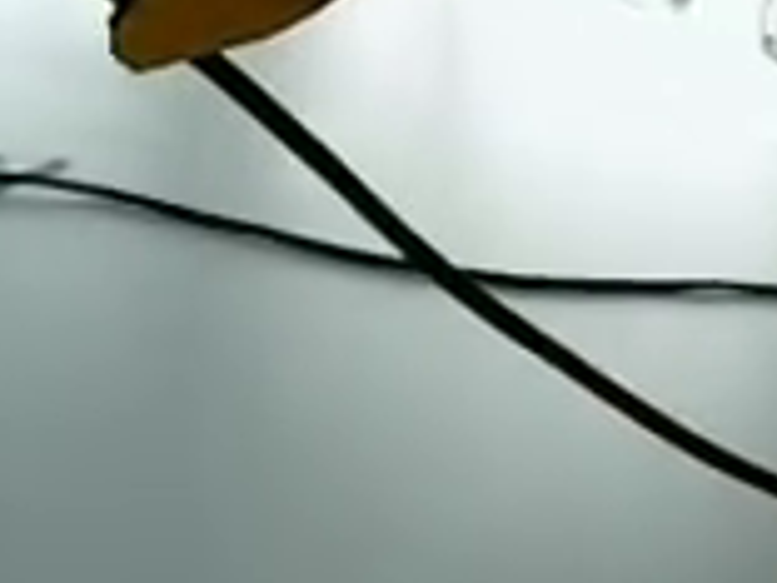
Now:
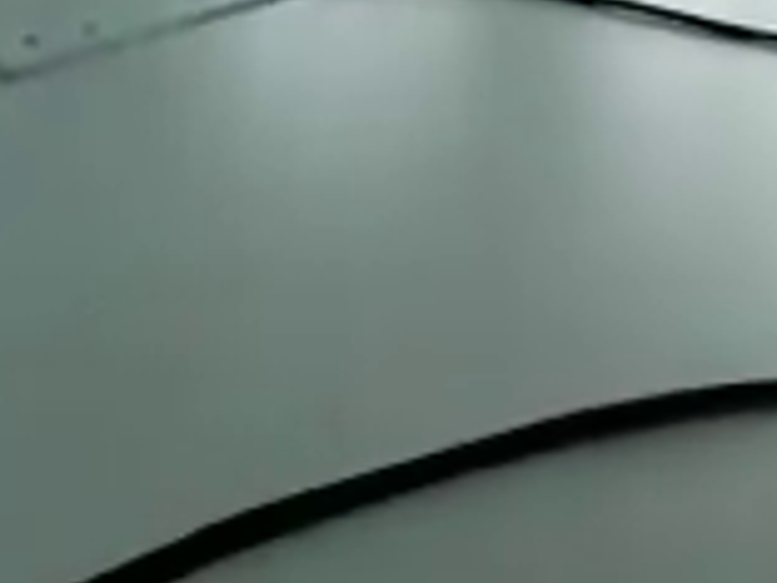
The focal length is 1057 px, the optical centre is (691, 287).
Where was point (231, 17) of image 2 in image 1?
out of view
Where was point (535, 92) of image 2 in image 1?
[175, 328]
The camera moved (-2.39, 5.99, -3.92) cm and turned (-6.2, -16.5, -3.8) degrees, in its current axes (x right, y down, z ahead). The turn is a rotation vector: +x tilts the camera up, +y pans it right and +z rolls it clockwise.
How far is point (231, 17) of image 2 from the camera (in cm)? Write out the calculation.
Match in image 1: out of view, so can't triangulate
Depth by eye ~ 52.6 cm
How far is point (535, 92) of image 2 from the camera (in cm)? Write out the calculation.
Match in image 1: (175, 328)
Lens distortion: too large to triangulate
Depth by eye ~ 48.8 cm
